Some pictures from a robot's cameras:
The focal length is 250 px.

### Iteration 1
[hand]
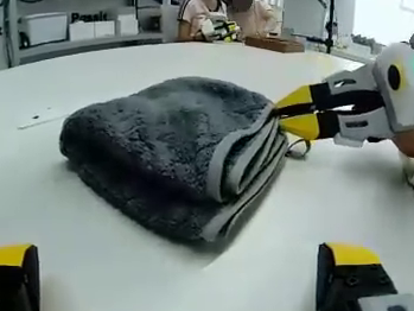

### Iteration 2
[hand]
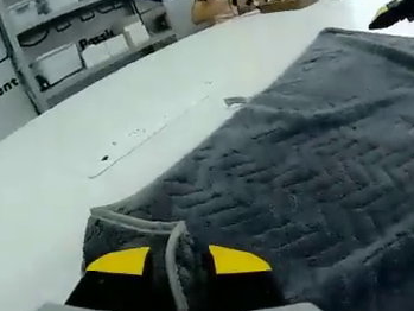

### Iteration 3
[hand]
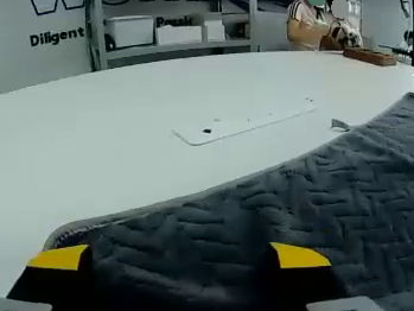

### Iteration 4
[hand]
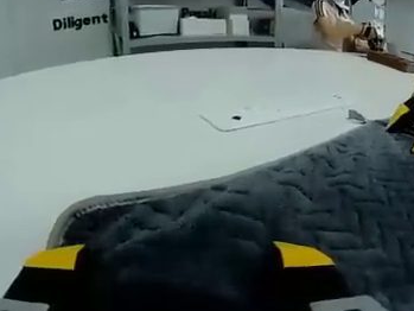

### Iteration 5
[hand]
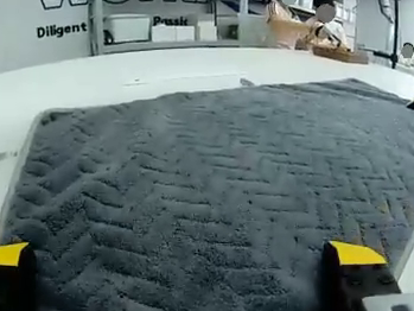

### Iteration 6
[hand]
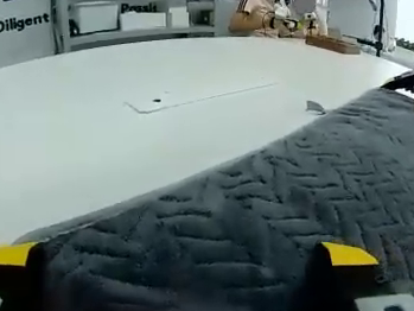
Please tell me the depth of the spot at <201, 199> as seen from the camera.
15.2 cm
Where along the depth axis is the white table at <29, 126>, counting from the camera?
22.4 cm
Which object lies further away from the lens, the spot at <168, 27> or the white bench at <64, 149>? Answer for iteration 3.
the spot at <168, 27>
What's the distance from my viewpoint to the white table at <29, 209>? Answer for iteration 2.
24.7 cm
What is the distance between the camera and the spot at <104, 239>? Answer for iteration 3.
14.0 cm
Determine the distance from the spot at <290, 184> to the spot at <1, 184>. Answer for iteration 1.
26.6 cm
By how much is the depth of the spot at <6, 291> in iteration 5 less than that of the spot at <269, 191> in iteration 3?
13.1 cm
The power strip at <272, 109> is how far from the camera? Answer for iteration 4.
31.4 cm
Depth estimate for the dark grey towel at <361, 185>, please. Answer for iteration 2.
15.4 cm
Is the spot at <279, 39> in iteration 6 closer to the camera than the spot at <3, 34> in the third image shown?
yes
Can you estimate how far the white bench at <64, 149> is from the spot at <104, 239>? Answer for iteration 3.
16.5 cm
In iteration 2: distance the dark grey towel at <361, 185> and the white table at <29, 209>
34.0 cm
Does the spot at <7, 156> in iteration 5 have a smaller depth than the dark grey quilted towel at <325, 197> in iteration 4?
no
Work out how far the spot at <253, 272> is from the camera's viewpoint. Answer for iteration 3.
12.5 cm
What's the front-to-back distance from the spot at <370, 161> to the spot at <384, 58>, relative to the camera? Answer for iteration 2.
14.1 cm
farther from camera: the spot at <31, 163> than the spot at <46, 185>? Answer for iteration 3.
yes
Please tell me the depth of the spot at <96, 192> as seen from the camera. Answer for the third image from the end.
16.3 cm
